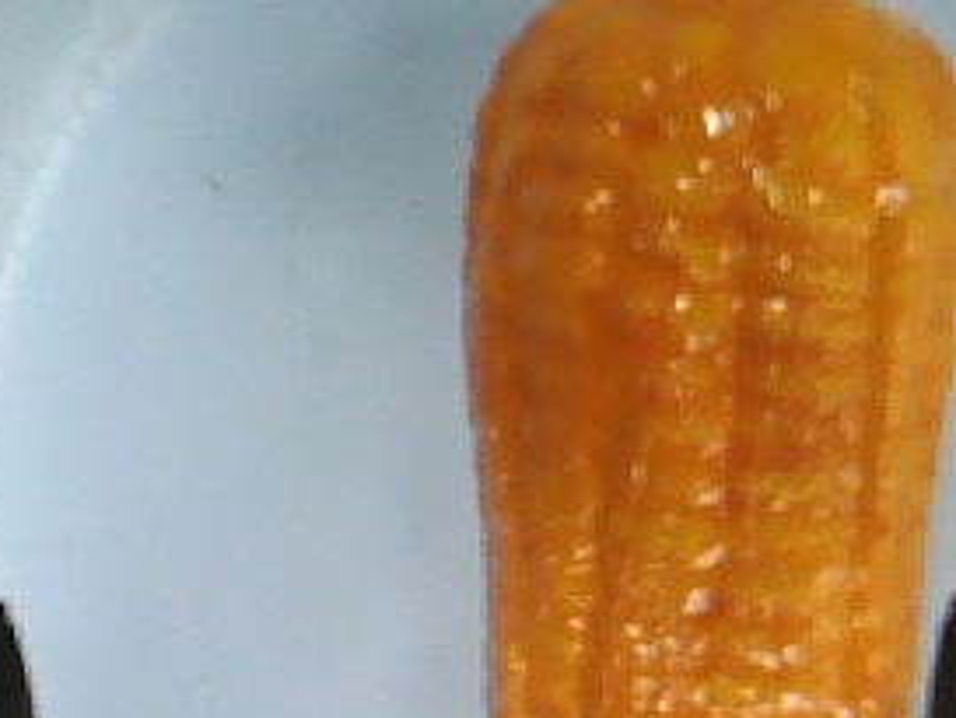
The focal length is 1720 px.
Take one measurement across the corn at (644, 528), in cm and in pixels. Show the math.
Real span ≈ 3.8 cm
Edges: (485, 528), (922, 528)
Apparent span = 922 - 485 = 437 px
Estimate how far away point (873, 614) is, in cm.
14.5
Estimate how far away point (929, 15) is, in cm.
17.1
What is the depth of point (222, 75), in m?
0.193
